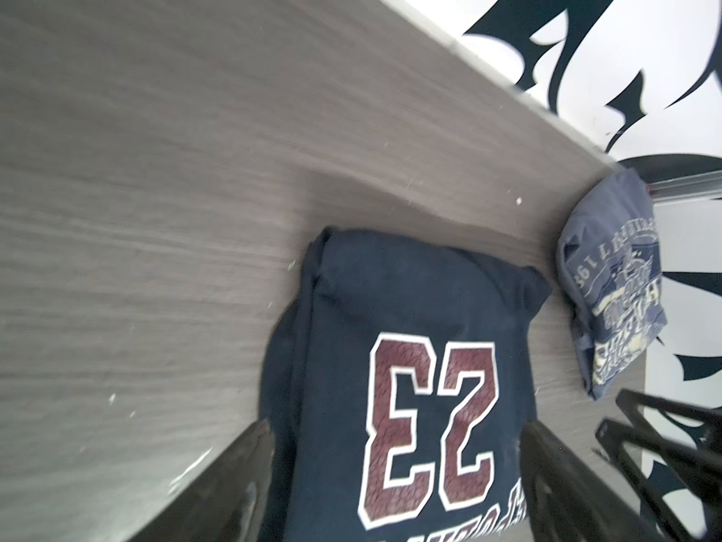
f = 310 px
the navy cloth at x=395, y=296 side-to-side offset from the fingertips	0.9 cm right
sensor-to-navy cloth at x=395, y=296 distance	22.1 cm
